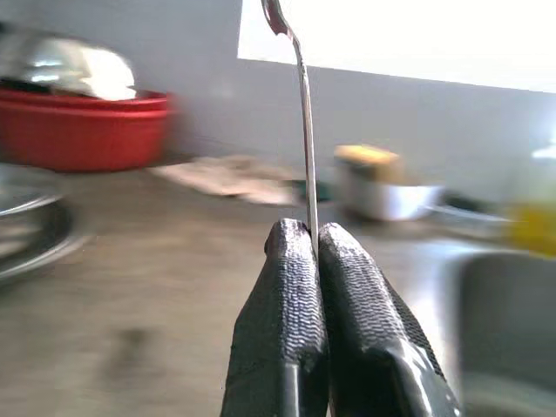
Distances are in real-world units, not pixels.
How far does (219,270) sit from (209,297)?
3.9cm

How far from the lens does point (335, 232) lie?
8.7 cm

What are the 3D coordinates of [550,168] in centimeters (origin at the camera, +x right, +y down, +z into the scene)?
(30.7, -4.5, 39.3)

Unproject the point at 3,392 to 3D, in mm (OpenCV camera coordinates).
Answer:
(-128, 86, 165)

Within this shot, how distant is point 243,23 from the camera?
0.615 m

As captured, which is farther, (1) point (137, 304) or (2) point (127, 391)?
(1) point (137, 304)

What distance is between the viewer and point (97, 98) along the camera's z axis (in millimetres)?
462

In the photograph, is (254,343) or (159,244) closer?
(254,343)

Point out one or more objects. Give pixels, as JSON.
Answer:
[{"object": "spoon", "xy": [308, 123]}]

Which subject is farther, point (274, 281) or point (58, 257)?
point (58, 257)

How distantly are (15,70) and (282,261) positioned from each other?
0.554 metres

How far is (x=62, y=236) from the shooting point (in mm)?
267

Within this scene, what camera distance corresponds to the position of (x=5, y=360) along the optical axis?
182mm

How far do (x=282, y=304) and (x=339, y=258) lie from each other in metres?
0.018

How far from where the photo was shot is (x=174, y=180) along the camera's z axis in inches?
20.43

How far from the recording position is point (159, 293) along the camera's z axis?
25.2 centimetres

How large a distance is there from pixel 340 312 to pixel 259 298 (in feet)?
0.049

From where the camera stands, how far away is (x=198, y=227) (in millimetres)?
370
